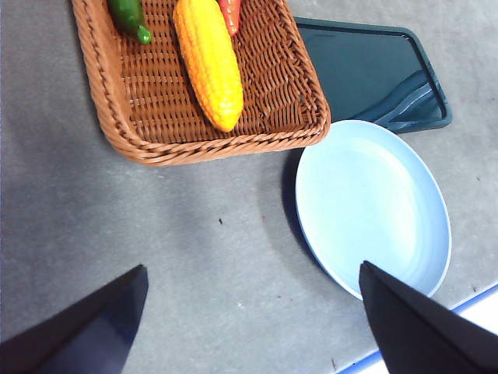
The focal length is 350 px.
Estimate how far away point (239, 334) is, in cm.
29.2
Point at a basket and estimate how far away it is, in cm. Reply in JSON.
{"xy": [117, 124], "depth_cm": 24.2}
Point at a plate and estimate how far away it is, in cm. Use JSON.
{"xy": [373, 202], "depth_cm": 40.1}
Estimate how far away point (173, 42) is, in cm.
35.0
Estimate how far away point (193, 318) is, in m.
0.281
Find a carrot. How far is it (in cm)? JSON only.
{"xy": [230, 12], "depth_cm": 36.5}
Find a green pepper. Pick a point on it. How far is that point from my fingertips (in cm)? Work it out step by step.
Where the fingertips would meet: pixel (257, 272), depth: about 12.3 cm
Green pepper: pixel (128, 17), depth: about 30.6 cm
Forward = object depth - fingertip depth = 30.6 - 12.3 = 18.3 cm
Right of the fingertips: about -11.0 cm
Down from the fingertips: about -17.6 cm
Straight-line distance = sqrt(forward^2 + right^2 + down^2) = sqrt(18.3^2 + (-11.0)^2 + (-17.6)^2) = 27.7 cm
